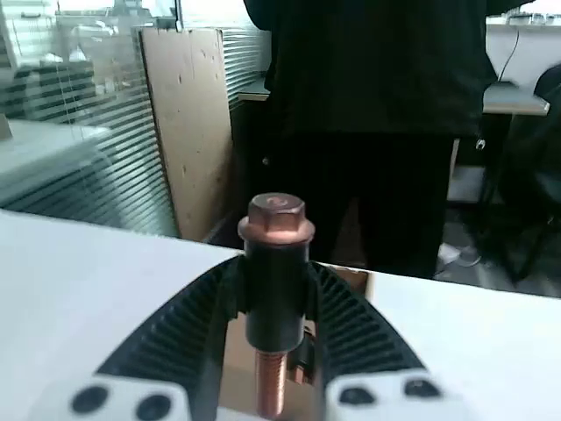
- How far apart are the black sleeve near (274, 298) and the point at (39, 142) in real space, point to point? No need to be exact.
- The distance is about 91 centimetres.
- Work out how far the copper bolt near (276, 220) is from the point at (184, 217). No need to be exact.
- 123 centimetres or so.
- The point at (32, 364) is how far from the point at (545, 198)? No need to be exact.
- My estimate is 165 centimetres.
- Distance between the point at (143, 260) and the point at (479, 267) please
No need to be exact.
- Close to 151 centimetres.
